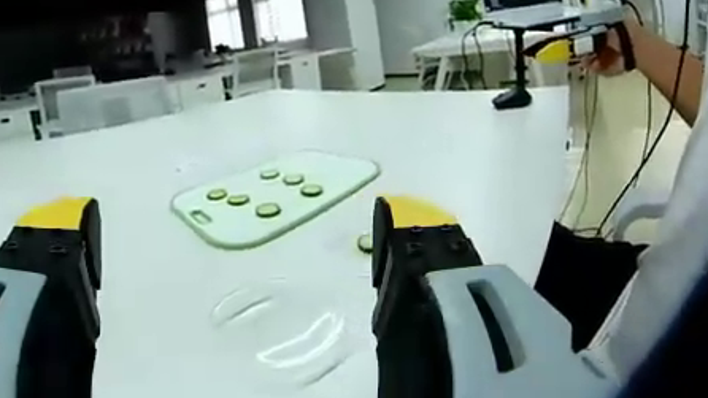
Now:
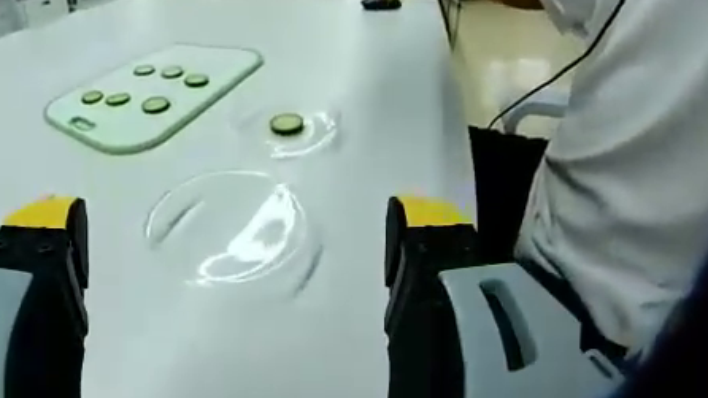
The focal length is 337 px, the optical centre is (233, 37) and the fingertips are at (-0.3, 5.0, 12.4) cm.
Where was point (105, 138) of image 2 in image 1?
[216, 233]
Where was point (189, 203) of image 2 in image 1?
[260, 299]
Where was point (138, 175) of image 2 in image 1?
[231, 268]
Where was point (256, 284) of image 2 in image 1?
[284, 373]
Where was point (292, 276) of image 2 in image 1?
[313, 372]
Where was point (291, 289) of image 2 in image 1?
[306, 381]
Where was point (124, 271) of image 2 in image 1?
[187, 339]
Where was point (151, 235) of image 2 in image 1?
[218, 315]
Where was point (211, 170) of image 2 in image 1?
[292, 276]
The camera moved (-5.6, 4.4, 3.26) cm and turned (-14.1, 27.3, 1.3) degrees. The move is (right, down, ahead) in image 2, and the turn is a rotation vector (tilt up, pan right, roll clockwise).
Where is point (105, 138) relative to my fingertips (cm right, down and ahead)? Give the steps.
In image 1: (216, 233)
Lens distortion: too large to triangulate
Depth ≈ 30.6 cm
Right of the camera ≈ -12.7 cm
Down from the camera ≈ 10.1 cm
Offset = (right, down, depth) − fingertips = (-12.7, 10.1, 30.6) − (-0.3, 5.0, 12.4) = (-12.4, 5.1, 18.2) cm
Between the fingers? no
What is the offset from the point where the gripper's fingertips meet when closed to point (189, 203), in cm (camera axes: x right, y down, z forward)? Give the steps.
In image 1: (260, 299)
Lens distortion: too large to triangulate
Depth ≈ 22.1 cm
Right of the camera ≈ -3.2 cm
Down from the camera ≈ 12.1 cm
Offset = (right, down, depth) − fingertips = (-3.2, 12.1, 22.1) − (-0.3, 5.0, 12.4) = (-2.9, 7.1, 9.7) cm
Between the fingers? no
